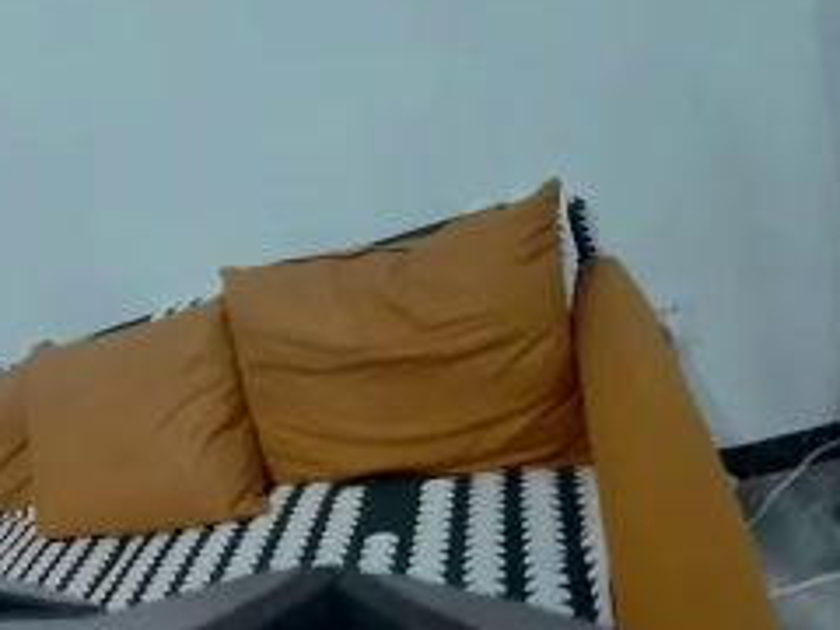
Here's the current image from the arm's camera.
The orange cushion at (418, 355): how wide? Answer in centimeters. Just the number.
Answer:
29.8
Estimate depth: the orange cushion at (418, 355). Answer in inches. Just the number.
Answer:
25.6
